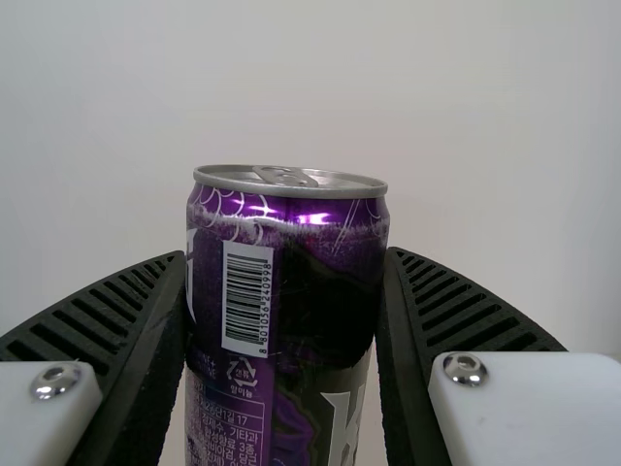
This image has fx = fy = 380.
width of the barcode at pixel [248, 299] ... 1.2 cm.
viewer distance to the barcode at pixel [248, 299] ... 8.9 cm.
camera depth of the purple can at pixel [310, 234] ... 8.6 cm.
